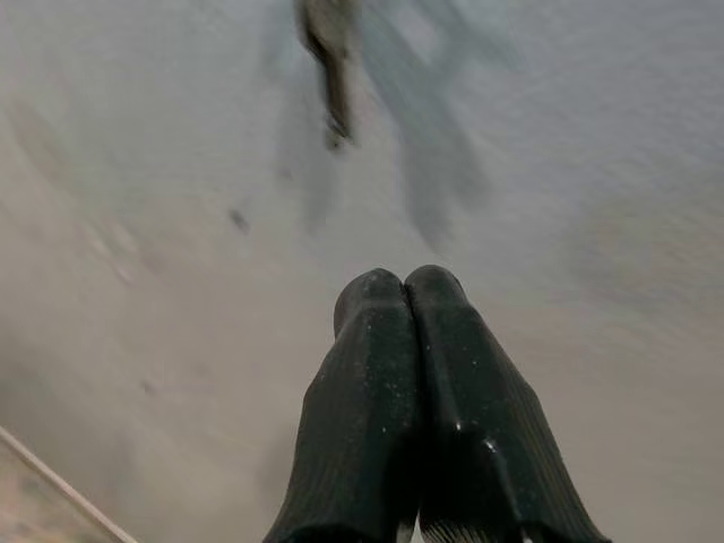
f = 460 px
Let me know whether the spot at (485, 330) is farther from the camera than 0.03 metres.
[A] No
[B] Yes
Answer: B
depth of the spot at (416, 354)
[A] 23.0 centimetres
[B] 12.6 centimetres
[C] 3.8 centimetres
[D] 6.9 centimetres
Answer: D
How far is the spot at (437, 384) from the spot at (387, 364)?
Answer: 0.7 centimetres.
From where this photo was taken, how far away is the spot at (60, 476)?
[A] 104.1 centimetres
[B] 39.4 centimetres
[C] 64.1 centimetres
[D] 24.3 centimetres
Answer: A
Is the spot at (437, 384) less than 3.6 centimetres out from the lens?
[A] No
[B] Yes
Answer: A
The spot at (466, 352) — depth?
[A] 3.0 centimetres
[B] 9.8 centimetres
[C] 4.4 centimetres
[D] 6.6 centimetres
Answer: D
